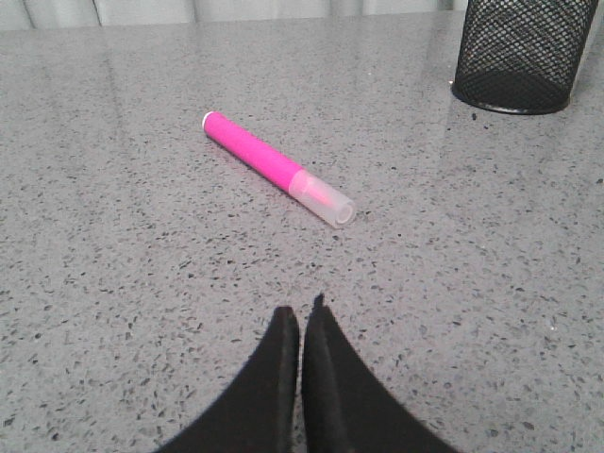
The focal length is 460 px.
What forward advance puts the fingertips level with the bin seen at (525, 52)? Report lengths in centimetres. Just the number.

22.1

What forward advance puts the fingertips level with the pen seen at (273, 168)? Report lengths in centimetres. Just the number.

14.1

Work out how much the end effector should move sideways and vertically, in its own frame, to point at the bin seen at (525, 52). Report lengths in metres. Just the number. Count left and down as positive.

-0.148, -0.059

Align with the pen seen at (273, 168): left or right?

left

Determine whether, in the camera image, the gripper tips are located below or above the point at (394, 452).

above

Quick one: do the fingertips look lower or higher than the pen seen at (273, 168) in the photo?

lower

